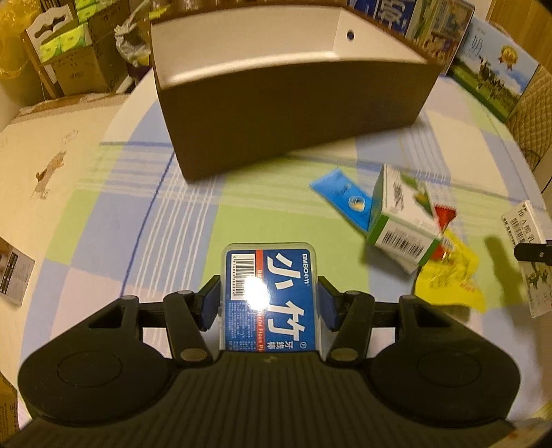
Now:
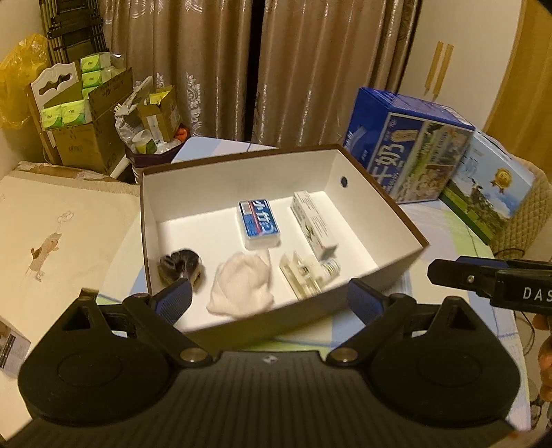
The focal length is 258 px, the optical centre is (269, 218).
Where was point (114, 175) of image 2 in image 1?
[118, 92]
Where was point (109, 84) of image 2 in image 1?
[107, 10]
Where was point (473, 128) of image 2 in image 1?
[472, 6]
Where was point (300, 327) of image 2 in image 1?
[322, 141]
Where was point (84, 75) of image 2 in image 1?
[79, 13]
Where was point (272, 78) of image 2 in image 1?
out of view
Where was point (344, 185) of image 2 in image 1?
[351, 39]
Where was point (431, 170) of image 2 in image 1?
[436, 38]
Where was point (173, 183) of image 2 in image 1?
[181, 32]
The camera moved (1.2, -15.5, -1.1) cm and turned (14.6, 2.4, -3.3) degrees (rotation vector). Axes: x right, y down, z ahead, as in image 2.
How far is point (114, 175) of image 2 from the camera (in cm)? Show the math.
Match in image 1: (118, 92)
Lens distortion: too large to triangulate
Estimated depth ≈ 96.0 cm
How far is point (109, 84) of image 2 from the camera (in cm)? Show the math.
Match in image 1: (107, 10)
Lens distortion: too large to triangulate
Estimated depth ≈ 81.9 cm
